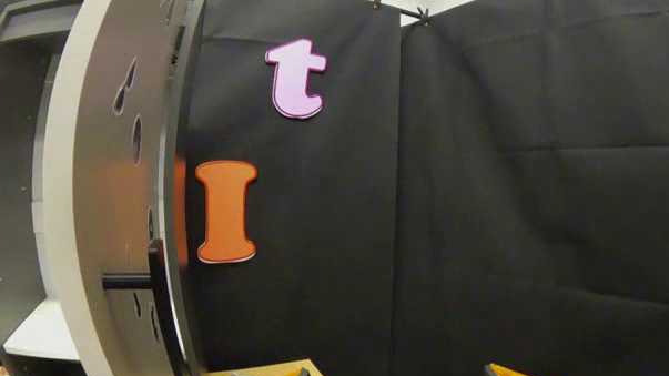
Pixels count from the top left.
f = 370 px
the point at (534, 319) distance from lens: 70.8 cm
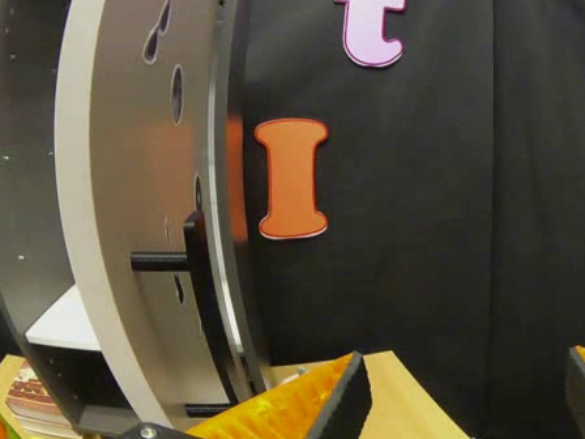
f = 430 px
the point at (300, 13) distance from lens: 94.6 cm
